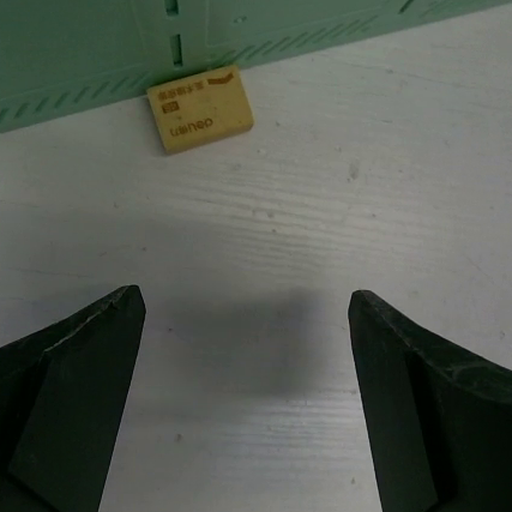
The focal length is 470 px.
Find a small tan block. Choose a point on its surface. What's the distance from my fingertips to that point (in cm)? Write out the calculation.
Where the fingertips would meet: pixel (243, 299), depth ≈ 14.9 cm
Small tan block: pixel (199, 109), depth ≈ 16.0 cm
Forward = object depth - fingertip depth = 16.0 - 14.9 = 1.1 cm
Right of the fingertips ≈ -1.5 cm
Down from the fingertips ≈ -6.3 cm
Total distance = √(forward² + right² + down²) = √(1.1² + (-1.5)² + (-6.3)²) = 6.6 cm
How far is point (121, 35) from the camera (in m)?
0.121
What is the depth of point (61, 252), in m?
0.166
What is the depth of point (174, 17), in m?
0.120
